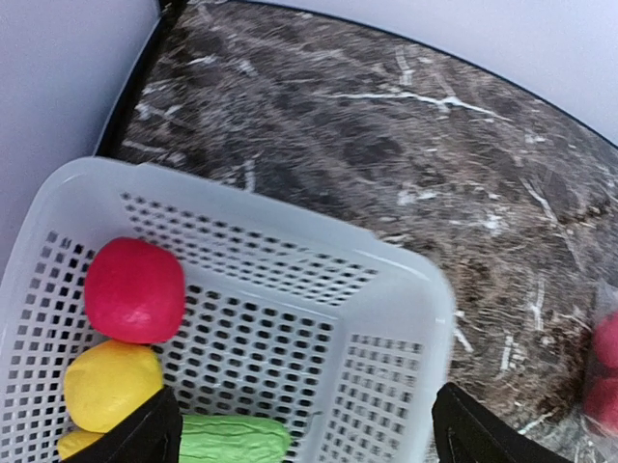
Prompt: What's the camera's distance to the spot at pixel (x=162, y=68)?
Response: ~30.8 cm

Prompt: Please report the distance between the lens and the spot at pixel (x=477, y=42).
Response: ~37.6 cm

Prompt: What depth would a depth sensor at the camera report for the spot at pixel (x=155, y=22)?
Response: ~35.6 cm

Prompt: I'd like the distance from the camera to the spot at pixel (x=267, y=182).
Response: ~29.4 cm

